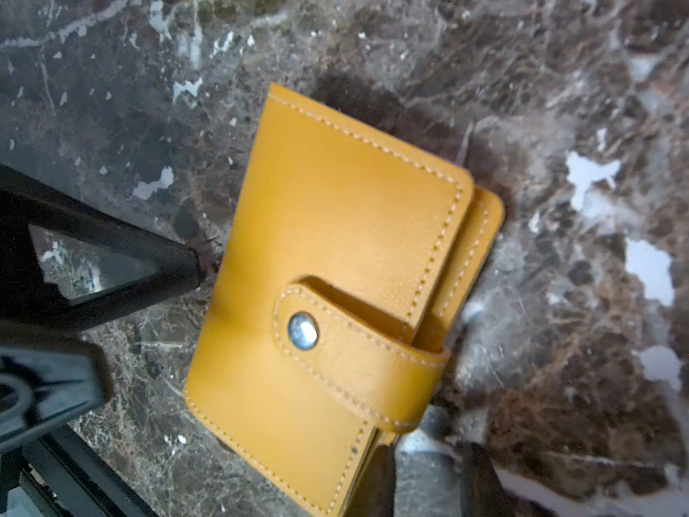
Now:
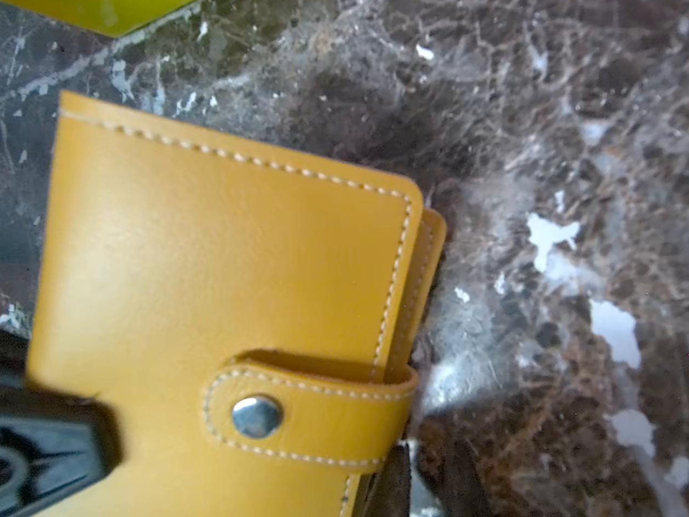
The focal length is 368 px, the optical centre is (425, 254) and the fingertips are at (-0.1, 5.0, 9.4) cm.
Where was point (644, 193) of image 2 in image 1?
out of view
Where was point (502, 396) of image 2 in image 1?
[530, 331]
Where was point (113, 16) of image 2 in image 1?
out of view
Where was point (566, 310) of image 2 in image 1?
[601, 248]
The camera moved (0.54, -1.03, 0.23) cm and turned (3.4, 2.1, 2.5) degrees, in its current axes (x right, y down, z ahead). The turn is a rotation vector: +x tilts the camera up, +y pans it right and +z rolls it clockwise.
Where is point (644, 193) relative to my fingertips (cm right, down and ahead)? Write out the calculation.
Match in image 1: out of view, so can't triangulate
Depth by eye ≈ 8.1 cm
Right of the camera = (x − centre x) × depth ÷ focal length = (644 − 425) × 8.1 ÷ 368 = 4.8 cm
Down from the camera = (y − centre y) × depth ÷ focal length = (193 − 254) × 8.1 ÷ 368 = -1.3 cm
From the fingertips = (right, down, depth) − fingertips = (4.8, -1.3, 8.1) − (-0.1, 5.0, 9.4) = (4.9, -6.3, -1.3) cm
Would closing now pinch that exact spot? no
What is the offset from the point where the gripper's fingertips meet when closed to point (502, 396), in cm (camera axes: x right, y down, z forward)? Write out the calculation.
Match in image 1: (530, 331)
Lens distortion: small, but non-square pixels can throw off triangulation
Depth by eye ≈ 9.3 cm
Right of the camera ≈ 1.9 cm
Down from the camera ≈ 3.3 cm
From the fingertips = (right, down, depth) − fingertips = (1.9, 3.3, 9.3) − (-0.1, 5.0, 9.4) = (2.0, -1.7, -0.1) cm
Would closing now pinch that exact spot? maybe
